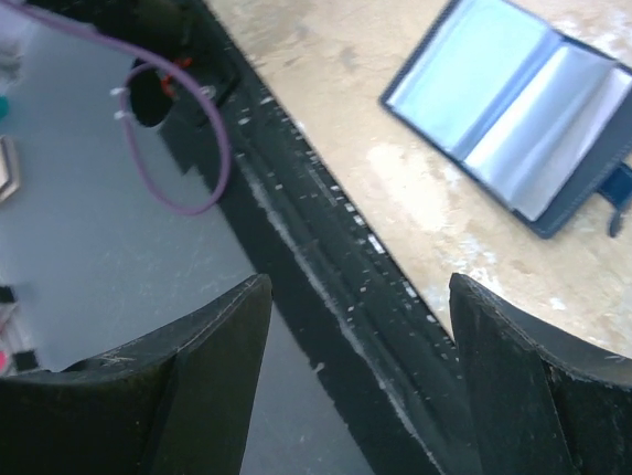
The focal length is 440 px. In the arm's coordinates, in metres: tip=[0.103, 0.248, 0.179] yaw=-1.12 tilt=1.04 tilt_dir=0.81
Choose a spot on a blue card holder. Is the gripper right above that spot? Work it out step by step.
Blue card holder: at (603, 175)
Where the gripper would land: (484, 273)
Gap right in the image ≈ 0.072 m
Gap up in the image ≈ 0.056 m
Image right, in the arm's axes = (cos(yaw), sin(yaw)) = (cos(-1.12), sin(-1.12)) = (0.436, -0.900)
Image up, in the arm's axes = (-sin(yaw), cos(yaw)) = (0.900, 0.436)
Move = gap right · image right + gap up · image up = 0.072 · (0.436, -0.900) + 0.056 · (0.900, 0.436) = (0.082, -0.040) m
Target = tip + move = (0.103, 0.248) + (0.082, -0.040) = (0.185, 0.208) m
Distance to move = √(0.082² + (-0.040)²) = 0.091 m
Lined up (within 0.02 m)? 0.091 ≥ 0.02, so no
